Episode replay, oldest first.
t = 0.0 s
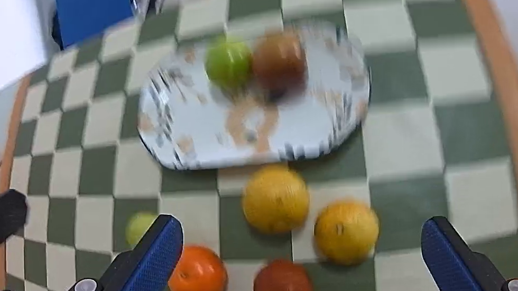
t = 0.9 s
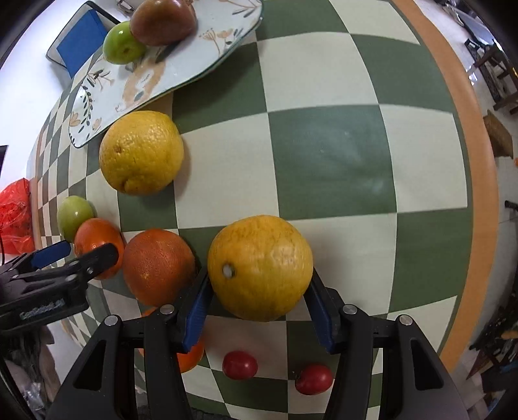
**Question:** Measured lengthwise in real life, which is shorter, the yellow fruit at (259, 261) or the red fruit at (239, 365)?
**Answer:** red fruit

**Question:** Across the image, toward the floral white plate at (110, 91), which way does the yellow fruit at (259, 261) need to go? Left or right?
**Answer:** left

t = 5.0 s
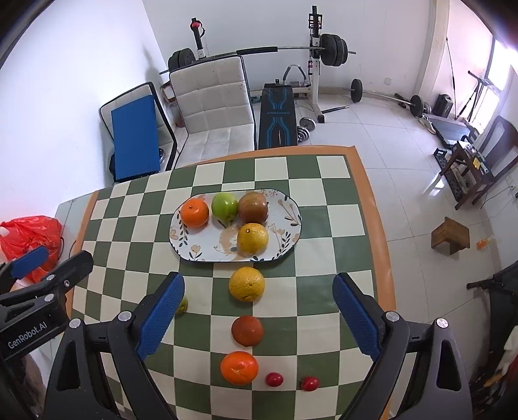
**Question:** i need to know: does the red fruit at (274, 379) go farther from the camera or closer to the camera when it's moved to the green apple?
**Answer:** farther

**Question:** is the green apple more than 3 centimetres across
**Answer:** yes

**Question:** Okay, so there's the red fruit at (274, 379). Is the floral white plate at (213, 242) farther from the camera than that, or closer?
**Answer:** farther

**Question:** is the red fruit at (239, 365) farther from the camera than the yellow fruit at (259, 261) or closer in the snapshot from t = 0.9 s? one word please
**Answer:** farther

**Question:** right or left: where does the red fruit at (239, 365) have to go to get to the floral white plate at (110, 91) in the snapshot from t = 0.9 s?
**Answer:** left

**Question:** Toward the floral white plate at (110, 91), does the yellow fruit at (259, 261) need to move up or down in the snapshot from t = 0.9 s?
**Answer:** up

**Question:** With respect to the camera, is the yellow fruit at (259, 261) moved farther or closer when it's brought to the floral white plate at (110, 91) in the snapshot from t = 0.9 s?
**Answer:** farther

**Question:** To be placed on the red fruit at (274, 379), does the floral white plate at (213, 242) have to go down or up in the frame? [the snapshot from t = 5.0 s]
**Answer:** down

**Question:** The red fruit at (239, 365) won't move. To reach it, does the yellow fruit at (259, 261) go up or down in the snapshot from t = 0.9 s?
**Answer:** down

